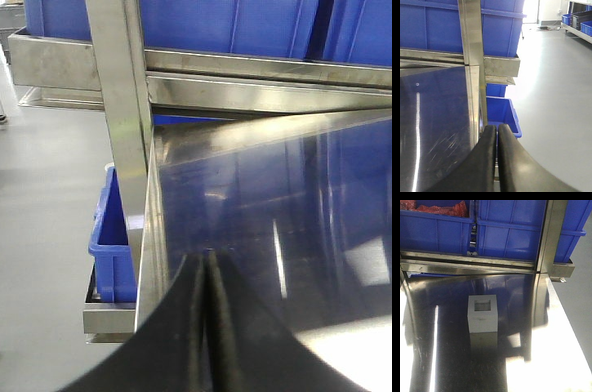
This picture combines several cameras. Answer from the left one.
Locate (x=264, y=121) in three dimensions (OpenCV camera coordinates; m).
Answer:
(0.103, -0.113, 0.603)

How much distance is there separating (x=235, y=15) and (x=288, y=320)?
502mm

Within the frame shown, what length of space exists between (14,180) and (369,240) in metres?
2.05

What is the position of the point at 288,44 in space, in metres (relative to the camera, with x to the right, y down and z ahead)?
(0.153, -0.250, 0.655)

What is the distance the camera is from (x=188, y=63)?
60.3cm

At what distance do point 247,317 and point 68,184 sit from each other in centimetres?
205.8

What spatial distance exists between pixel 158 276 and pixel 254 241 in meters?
0.09

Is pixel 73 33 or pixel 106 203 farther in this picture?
pixel 106 203

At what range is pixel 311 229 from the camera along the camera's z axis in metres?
0.37

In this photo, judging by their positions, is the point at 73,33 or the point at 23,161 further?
the point at 23,161

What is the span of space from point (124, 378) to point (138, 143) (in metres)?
0.57

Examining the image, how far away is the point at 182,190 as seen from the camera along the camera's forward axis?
1.452ft

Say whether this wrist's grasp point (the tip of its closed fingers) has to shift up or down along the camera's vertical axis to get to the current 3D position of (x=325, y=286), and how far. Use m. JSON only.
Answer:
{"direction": "down", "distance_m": 0.044}

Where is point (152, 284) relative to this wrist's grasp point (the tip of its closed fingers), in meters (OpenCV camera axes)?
(-0.037, 0.044, 0.197)

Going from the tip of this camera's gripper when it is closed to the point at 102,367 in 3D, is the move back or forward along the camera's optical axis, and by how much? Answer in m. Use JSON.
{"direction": "back", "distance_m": 0.055}

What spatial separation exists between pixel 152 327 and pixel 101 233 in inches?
32.00

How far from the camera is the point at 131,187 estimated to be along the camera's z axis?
660mm

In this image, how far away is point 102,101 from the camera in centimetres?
62.1

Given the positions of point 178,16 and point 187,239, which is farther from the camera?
point 178,16

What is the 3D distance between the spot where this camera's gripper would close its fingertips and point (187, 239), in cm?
24.5

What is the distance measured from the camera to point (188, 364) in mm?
67

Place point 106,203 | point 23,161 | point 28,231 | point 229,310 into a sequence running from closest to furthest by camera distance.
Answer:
point 229,310 → point 106,203 → point 28,231 → point 23,161

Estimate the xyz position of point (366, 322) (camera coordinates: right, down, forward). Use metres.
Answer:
(0.116, 0.087, 0.279)

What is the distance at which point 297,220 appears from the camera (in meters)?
0.38

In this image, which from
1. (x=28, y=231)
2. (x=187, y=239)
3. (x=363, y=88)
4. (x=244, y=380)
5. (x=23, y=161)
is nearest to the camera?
(x=244, y=380)

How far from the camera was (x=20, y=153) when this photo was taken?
92.39 inches

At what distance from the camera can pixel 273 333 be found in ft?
0.25
